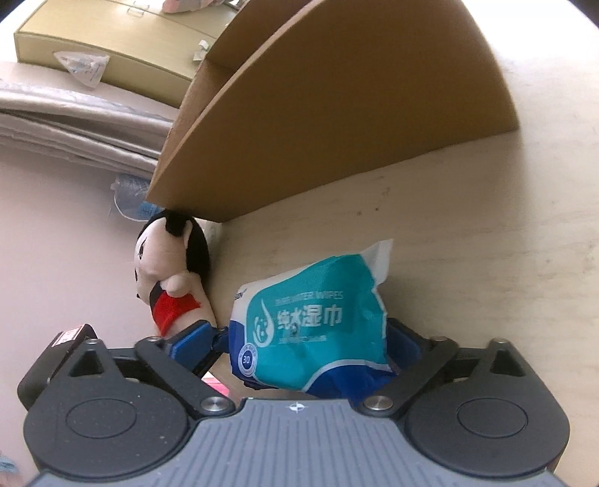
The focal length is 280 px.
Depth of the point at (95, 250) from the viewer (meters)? 1.137 meters
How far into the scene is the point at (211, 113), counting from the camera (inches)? 5.6 inches
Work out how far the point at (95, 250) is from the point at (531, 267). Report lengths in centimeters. 157.3 centimeters
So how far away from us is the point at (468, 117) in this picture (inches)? 4.5 inches
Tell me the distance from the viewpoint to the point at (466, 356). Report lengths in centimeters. 7.7 centimeters
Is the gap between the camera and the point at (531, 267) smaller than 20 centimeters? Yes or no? yes
